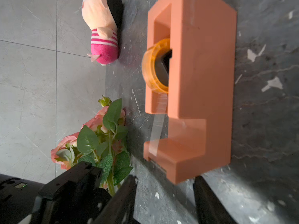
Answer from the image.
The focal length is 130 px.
Distance from the claw tips to the orange block tape dispenser at pixel (205,68) is estimated at 7.7 centimetres.
